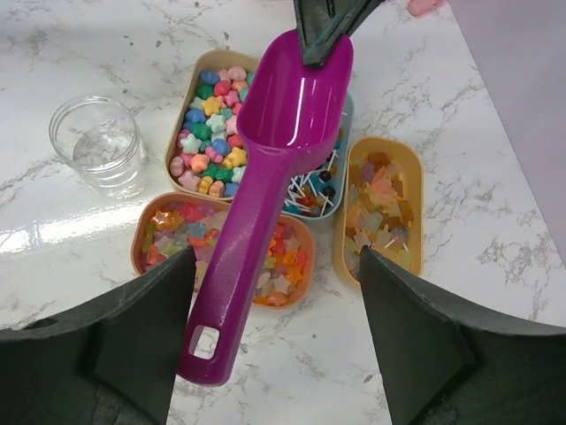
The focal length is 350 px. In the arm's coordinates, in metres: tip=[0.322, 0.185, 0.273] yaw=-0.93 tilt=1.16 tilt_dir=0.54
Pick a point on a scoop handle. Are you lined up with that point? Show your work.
Scoop handle: pixel (229, 266)
Spot straight below the gripper: (225, 295)
Offset right in the picture ≈ -0.020 m
Offset up in the picture ≈ -0.002 m
Picture right, in the arm's axes = (cos(yaw), sin(yaw)) = (cos(-0.93), sin(-0.93)) = (0.598, -0.802)
Picture up, in the arm's axes = (-sin(yaw), cos(yaw)) = (0.802, 0.598)
Move = offset right × picture right + offset up × picture up = -0.020 × (0.598, -0.802) + (-0.002) × (0.802, 0.598) = (-0.014, 0.015) m
New position = tip + move = (0.322, 0.185) + (-0.014, 0.015) = (0.308, 0.200) m
Distance to move = √((-0.014)² + 0.015²) = 0.021 m
Lined up (within 0.02 m)? 0.021 ≥ 0.02, so no
